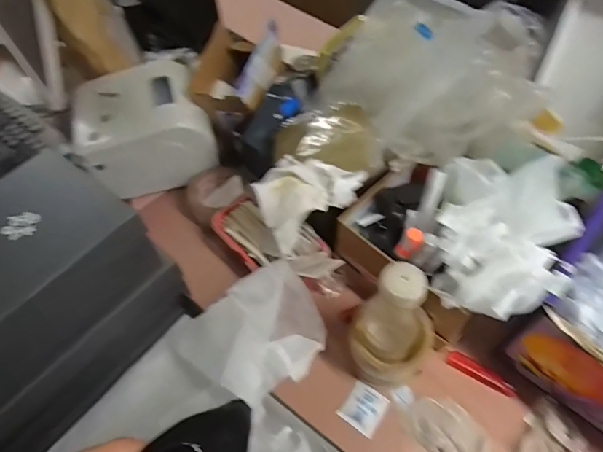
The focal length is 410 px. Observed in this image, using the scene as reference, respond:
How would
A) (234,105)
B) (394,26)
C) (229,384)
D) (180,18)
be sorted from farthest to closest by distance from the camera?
(180,18)
(234,105)
(394,26)
(229,384)

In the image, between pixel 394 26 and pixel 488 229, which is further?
pixel 394 26

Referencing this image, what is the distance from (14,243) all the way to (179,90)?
0.343 meters

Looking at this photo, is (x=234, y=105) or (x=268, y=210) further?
(x=234, y=105)

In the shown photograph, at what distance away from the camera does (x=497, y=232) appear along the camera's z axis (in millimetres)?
433

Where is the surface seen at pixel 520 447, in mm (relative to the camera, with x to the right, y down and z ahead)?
(238, 240, 442)

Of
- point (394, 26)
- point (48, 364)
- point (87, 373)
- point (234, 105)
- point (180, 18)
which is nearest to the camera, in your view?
point (48, 364)

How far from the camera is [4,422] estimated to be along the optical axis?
41.1 cm

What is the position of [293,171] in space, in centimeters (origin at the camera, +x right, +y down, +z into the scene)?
(-1.0, -6.8, 50.7)

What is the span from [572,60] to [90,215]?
64.5 cm

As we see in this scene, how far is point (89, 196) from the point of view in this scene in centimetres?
43.2

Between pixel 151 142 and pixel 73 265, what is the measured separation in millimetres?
252

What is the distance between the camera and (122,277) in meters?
0.439

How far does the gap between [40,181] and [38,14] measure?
11.74 inches

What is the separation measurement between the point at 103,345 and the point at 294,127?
0.382m

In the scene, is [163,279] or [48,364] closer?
[48,364]

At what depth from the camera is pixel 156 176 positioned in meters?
0.645

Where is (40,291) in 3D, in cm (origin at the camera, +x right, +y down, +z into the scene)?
(-23.6, 5.9, 36.8)

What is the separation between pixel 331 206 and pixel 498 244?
19.3 cm

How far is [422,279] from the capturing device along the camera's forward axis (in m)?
0.375

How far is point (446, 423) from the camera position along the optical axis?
461 millimetres

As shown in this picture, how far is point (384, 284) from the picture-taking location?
0.380 metres

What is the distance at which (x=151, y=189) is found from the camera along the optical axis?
0.660 m
